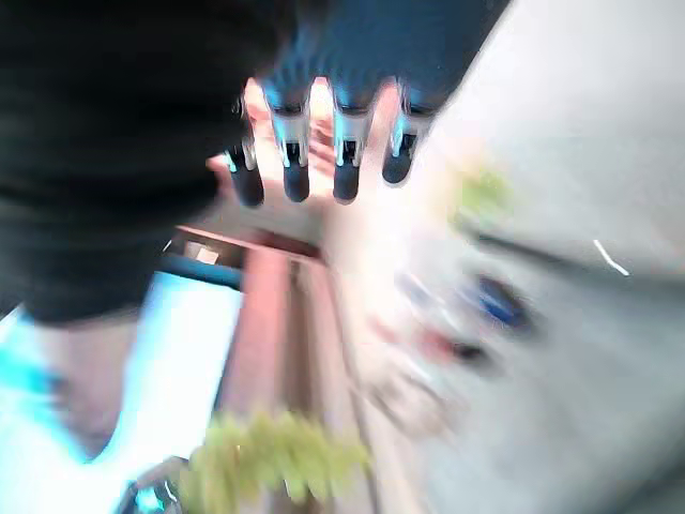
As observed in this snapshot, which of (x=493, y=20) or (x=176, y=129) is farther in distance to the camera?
(x=176, y=129)

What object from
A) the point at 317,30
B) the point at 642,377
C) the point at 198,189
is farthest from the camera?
the point at 642,377

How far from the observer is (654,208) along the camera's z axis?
1.334 feet

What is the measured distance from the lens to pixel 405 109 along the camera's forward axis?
83 mm

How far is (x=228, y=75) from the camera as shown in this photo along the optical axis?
0.080 meters

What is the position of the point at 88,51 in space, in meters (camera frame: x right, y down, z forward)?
(-0.050, -0.048, 0.073)

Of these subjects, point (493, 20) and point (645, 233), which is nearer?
point (493, 20)

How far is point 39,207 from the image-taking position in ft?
0.362

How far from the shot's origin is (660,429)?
1.218 feet

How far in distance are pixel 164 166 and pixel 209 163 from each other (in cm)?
1.4

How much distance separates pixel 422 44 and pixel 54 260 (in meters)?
0.147

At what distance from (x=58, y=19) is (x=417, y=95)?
0.073m

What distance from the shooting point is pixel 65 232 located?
121 millimetres

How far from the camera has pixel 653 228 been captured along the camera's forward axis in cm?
40.6

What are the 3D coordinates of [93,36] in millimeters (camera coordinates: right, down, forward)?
(-47, -49, 70)

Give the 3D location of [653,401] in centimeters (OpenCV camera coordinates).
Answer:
(38.0, 14.6, 38.2)

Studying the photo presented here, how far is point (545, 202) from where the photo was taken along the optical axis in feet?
1.871

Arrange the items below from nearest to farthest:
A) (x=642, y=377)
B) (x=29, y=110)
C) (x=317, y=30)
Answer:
(x=317, y=30) → (x=29, y=110) → (x=642, y=377)

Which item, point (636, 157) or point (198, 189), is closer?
point (198, 189)

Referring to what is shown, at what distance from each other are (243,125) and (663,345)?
1.709 feet

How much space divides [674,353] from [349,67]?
510 mm

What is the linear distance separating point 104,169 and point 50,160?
13 millimetres

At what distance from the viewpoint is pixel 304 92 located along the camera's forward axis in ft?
0.247
